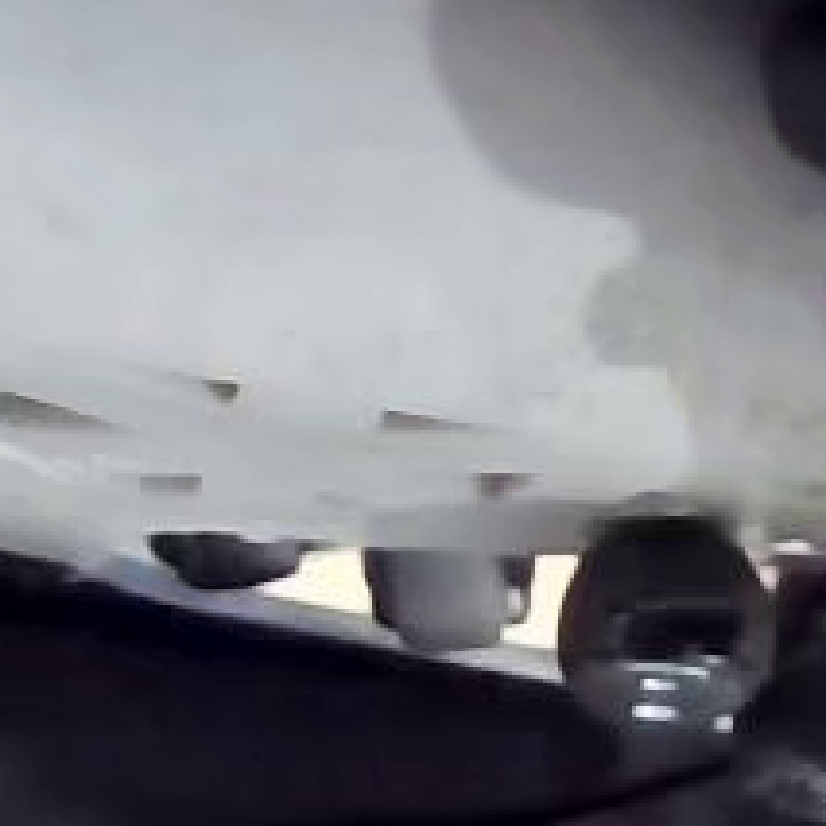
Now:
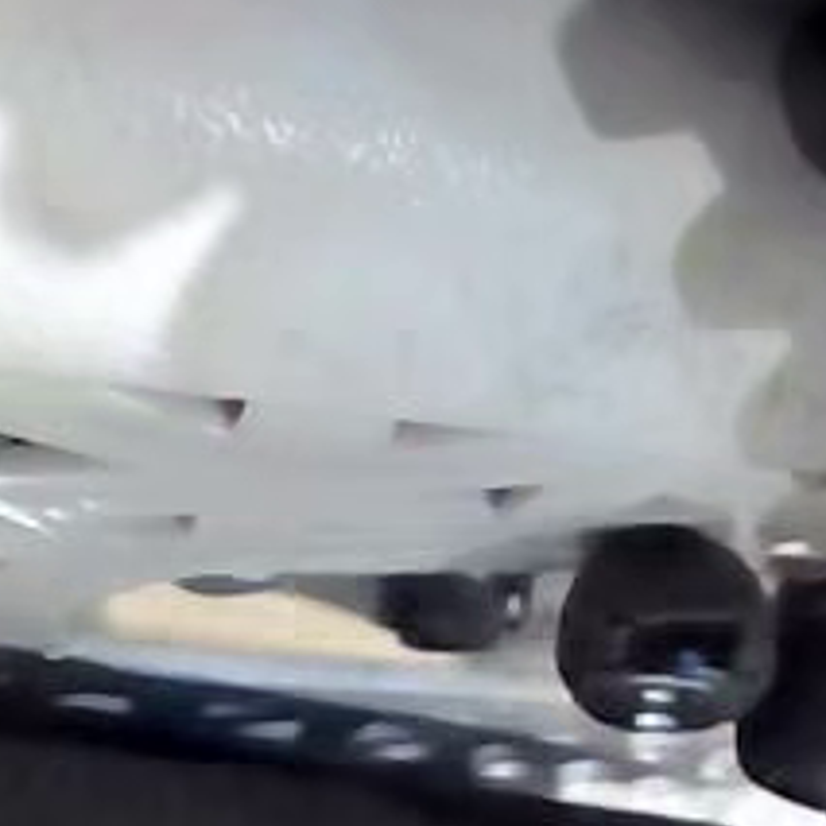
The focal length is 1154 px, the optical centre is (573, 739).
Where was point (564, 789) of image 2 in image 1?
hidden
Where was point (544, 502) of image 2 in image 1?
moved
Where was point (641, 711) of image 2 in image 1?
on the gripper
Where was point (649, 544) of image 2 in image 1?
on the gripper
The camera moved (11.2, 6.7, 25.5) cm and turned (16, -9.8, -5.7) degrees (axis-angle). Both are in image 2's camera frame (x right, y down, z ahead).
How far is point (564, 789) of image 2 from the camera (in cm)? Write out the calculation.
Match in image 1: hidden, so can't triangulate
Depth by eye ≈ 15.8 cm
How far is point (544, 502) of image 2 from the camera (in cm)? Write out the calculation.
Match in image 1: it moved, so can't triangulate
Depth by eye ≈ 9.9 cm
